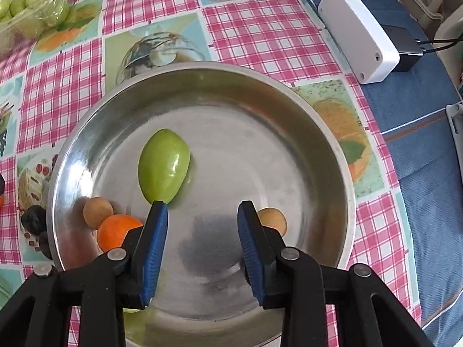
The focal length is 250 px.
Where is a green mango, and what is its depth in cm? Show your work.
Position in the image: (164, 159)
Edges: (150, 203), (174, 132)
Size in the image = √((174 − 150)² + (203 − 132)²) = 75 px
True size ≈ 5.4 cm
Distance = focal length × true size / size in the image = 250 × 5.4 / 75 = 18.0 cm
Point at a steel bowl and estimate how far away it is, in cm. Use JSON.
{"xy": [258, 143], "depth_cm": 20.0}
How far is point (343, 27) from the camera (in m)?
0.21
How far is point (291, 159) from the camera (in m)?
0.19
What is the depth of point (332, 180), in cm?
16.1
